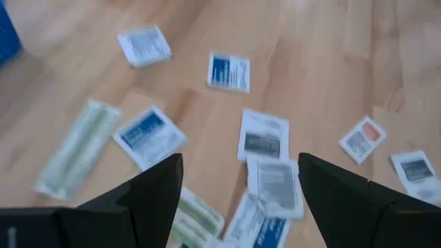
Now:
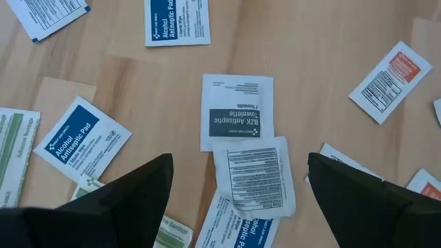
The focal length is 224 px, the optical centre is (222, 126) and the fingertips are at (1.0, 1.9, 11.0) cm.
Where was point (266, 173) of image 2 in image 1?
[283, 183]
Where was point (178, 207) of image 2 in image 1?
[215, 198]
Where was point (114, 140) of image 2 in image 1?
[174, 141]
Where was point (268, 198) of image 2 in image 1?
[284, 201]
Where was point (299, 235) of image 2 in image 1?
[305, 236]
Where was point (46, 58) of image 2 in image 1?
[135, 79]
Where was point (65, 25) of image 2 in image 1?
[154, 63]
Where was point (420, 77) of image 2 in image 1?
[381, 140]
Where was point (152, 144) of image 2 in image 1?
[202, 148]
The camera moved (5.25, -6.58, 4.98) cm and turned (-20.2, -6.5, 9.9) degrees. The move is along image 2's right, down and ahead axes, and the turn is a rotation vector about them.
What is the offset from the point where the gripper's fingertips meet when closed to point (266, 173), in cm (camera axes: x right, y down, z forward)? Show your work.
Match in image 1: (283, 183)
Lens distortion: small
Corrected for the turn = (283, 183) rotated by (20.2, 6.5, -9.9) degrees = (312, 90)
Disparity in y = 90 - 173 = -83 px
Pixels from centre = 90 - 126 = -36 px
Depth = (focal length * move down - pixels from centre * move ahead) / disparity = (224 * (-6.58) - (-36) * 4.98) / (-83) = (-1473.92 - (-179.28)) / (-83) = -1294.64 / (-83) = 15.6 cm
Right of the camera = (x - centre x) * depth / focal length = (266 - 222) * 15.6 / 224 = 3.1 cm
Down from the camera = (y - centre y) * depth / focal length = (173 - 126) * 15.6 / 224 = 3.3 cm
Offset = (right, down, depth) - fingertips = (3.1, 3.3, 15.6) - (1.0, 1.9, 11.0) = (2.1, 1.4, 4.6) cm
Is that point where the fingertips would close? no
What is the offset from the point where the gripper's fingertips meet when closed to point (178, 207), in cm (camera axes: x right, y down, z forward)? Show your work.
Match in image 1: (215, 198)
Lens distortion: small
Corrected for the turn = (215, 198) rotated by (20.2, 6.5, -9.9) degrees = (246, 115)
Disparity in y = 115 - 207 = -92 px
Pixels from centre = 115 - 126 = -11 px
Depth = (focal length * move down - pixels from centre * move ahead) / disparity = (224 * (-6.58) - (-11) * 4.98) / (-92) = (-1473.92 - (-54.78)) / (-92) = -1419.14 / (-92) = 15.4 cm
Right of the camera = (x - centre x) * depth / focal length = (178 - 222) * 15.4 / 224 = -3.0 cm
Down from the camera = (y - centre y) * depth / focal length = (207 - 126) * 15.4 / 224 = 5.6 cm
Offset = (right, down, depth) - fingertips = (-3.0, 5.6, 15.4) - (1.0, 1.9, 11.0) = (-4.0, 3.7, 4.4) cm
Is that point where the fingertips would close? no
